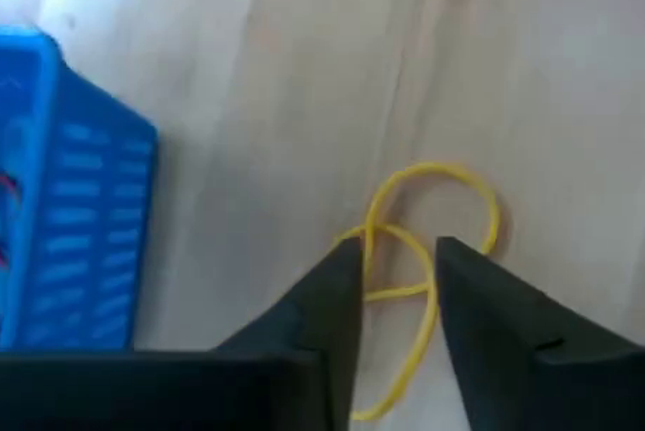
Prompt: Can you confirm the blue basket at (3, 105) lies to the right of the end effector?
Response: No.

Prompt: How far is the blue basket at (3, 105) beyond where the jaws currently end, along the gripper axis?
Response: 59 millimeters.

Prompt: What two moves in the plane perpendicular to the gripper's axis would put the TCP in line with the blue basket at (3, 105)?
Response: Left by 135 millimeters, up by 26 millimeters.

